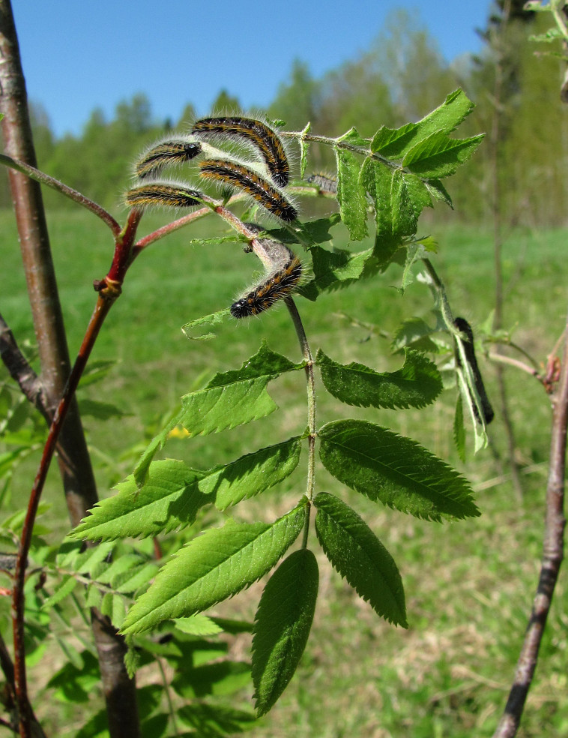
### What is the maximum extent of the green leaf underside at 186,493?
~6 cm.

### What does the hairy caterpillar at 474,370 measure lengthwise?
~3 cm.

